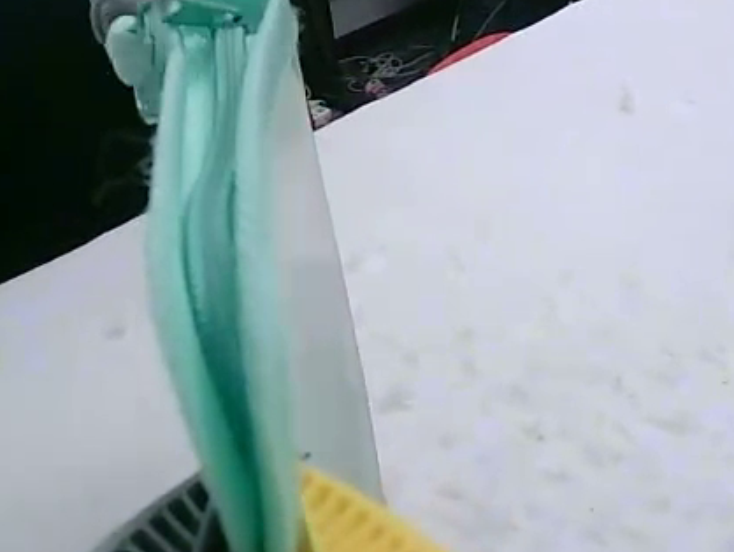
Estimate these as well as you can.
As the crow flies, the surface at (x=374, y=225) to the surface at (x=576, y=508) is 22 cm.
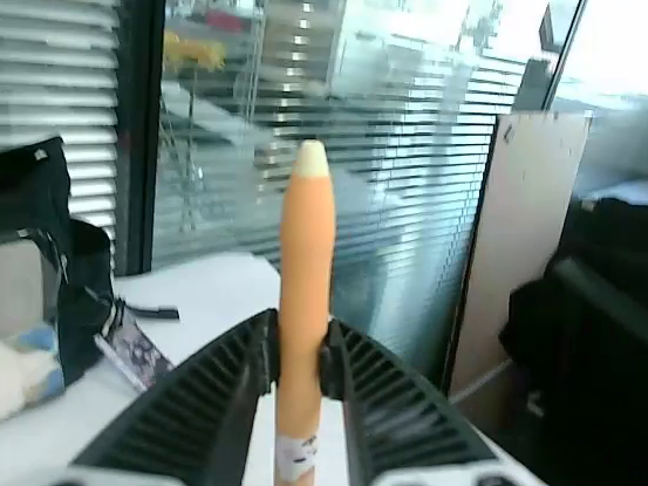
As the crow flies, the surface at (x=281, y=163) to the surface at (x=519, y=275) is 75 cm.
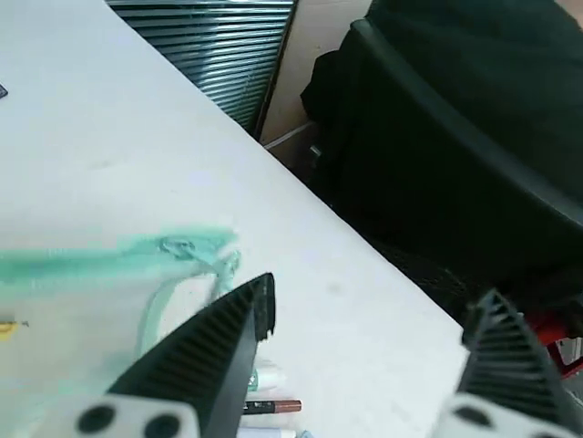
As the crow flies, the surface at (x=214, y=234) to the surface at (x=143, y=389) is 35 cm.
